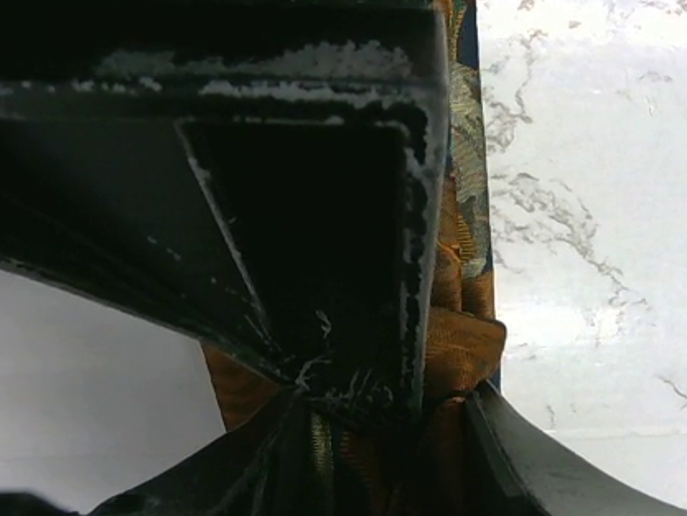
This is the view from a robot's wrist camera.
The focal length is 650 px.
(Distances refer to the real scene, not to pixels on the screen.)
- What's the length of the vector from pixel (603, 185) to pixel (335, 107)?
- distance from pixel (603, 185) to pixel (335, 107) is roughly 11.8 centimetres
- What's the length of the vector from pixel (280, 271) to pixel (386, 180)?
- distance from pixel (280, 271) to pixel (386, 180) is roughly 2.3 centimetres
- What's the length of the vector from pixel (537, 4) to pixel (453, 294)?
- distance from pixel (537, 4) to pixel (453, 294) is roughly 6.9 centimetres
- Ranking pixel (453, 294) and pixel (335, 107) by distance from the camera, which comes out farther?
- When pixel (453, 294) and pixel (335, 107) are compared by camera distance, the farther is pixel (453, 294).
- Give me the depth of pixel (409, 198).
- The distance between the lens and pixel (409, 198) is 6.6 centimetres.
